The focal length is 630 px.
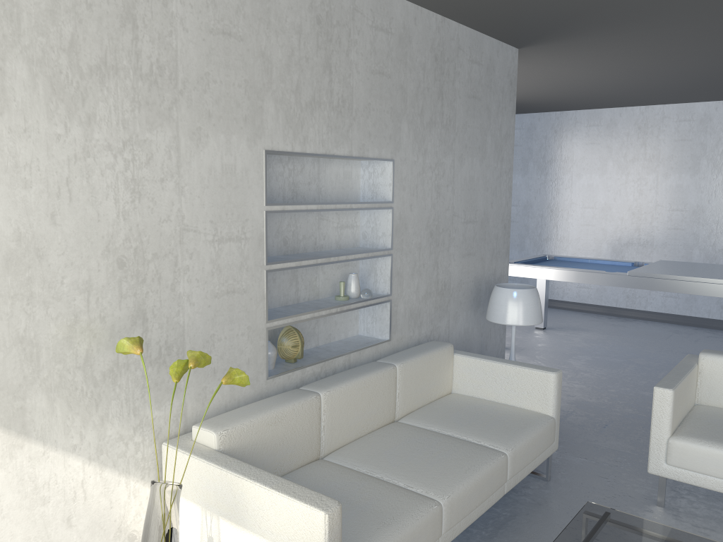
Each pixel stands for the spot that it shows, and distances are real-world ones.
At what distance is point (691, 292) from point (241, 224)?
12.9 feet

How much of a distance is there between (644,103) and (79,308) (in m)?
6.76

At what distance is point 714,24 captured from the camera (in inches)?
145

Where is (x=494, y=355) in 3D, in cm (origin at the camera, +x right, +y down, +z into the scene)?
(96, 61, 453)

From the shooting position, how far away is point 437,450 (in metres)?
2.75

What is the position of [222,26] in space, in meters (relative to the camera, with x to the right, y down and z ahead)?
(-0.53, -0.93, 2.37)

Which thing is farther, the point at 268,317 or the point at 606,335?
the point at 606,335

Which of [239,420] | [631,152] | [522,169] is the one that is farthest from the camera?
[522,169]

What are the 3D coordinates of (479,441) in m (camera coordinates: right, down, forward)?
(0.55, 0.79, 2.89)

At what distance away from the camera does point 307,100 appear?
2770 mm

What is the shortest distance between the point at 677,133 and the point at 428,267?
4.85 metres

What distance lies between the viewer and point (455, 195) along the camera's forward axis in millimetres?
3880

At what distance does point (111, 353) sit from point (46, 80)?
0.89 metres

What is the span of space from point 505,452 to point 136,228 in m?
1.83

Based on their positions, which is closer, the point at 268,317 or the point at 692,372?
the point at 268,317

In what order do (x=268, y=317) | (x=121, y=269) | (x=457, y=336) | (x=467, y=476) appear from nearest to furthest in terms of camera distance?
(x=121, y=269) < (x=467, y=476) < (x=268, y=317) < (x=457, y=336)

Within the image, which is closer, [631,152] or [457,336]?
[457,336]

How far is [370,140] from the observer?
315 centimetres

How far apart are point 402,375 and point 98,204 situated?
1.70m

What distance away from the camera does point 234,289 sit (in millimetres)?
2537

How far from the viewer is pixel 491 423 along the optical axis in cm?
308

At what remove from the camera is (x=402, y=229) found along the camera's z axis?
3454 mm

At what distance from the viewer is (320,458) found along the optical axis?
2.72 metres
